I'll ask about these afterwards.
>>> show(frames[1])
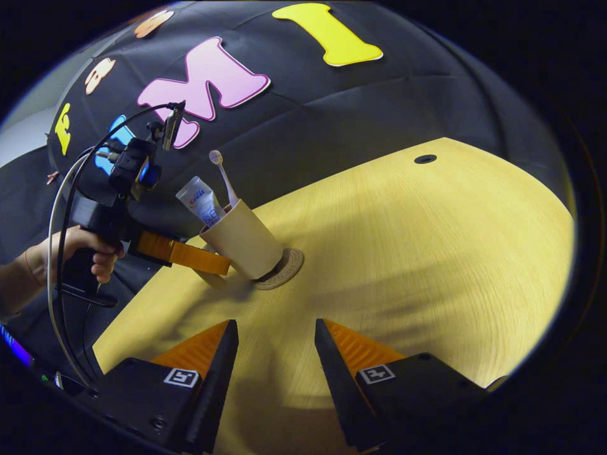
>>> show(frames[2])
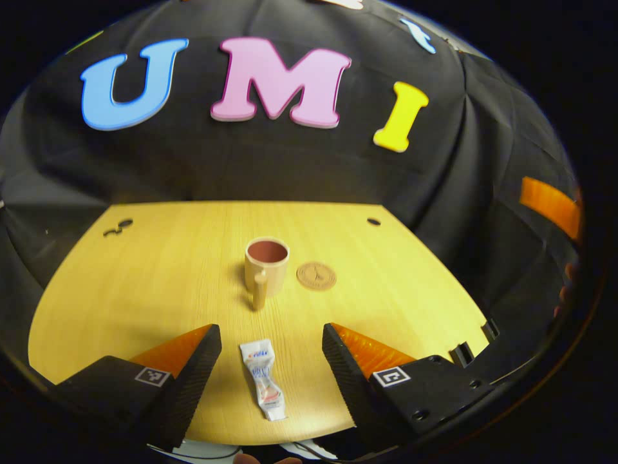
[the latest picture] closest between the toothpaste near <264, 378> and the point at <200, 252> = the toothpaste near <264, 378>
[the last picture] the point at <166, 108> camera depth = 338 millimetres
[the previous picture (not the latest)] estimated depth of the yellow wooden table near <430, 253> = 173 millimetres
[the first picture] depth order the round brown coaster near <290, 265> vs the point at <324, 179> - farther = the point at <324, 179>
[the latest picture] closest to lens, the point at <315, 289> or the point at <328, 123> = the point at <315, 289>
